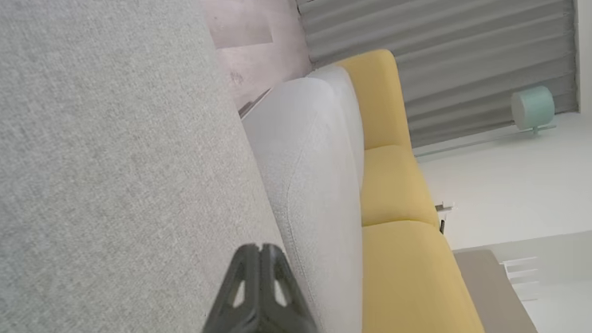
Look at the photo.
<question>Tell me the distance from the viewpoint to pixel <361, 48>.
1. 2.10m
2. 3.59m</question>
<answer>2</answer>
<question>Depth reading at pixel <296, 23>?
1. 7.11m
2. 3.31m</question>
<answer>2</answer>
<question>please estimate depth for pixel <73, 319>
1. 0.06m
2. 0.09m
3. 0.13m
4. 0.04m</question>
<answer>3</answer>
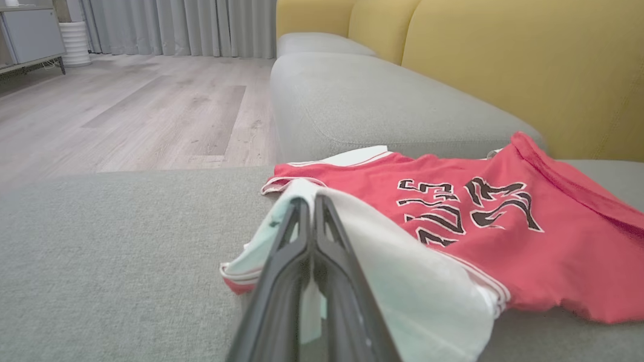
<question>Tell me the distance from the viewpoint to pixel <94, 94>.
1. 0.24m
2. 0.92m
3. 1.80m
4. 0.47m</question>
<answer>3</answer>
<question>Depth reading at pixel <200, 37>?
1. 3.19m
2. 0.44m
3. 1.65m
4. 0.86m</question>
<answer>1</answer>
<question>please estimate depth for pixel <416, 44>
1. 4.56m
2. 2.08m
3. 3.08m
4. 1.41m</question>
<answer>4</answer>
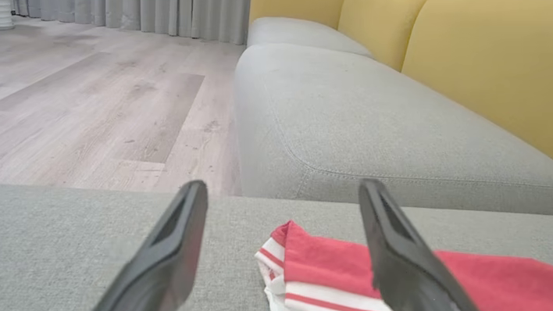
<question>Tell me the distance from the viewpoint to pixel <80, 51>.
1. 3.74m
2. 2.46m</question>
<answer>2</answer>
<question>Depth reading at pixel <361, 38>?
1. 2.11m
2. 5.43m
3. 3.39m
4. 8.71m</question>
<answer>1</answer>
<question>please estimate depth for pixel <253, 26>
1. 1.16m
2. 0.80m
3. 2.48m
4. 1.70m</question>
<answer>3</answer>
